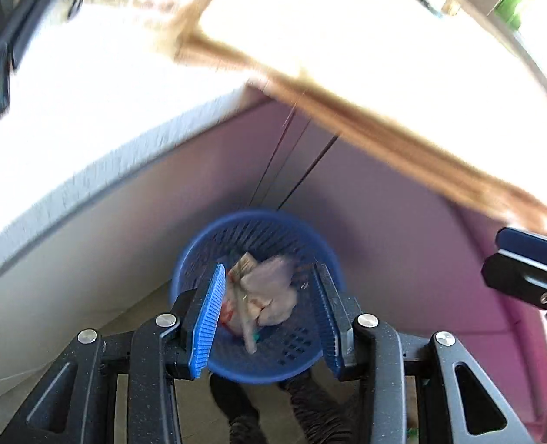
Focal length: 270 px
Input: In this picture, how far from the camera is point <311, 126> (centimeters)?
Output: 37.9 centimeters
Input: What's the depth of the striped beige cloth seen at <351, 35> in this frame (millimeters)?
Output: 180 millimeters
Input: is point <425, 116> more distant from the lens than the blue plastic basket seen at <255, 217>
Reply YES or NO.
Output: NO
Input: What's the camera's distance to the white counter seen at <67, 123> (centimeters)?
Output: 11.5 centimeters
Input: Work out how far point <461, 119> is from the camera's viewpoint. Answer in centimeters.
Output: 18.7 centimeters
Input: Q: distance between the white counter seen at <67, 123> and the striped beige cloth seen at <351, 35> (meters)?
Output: 0.223 meters
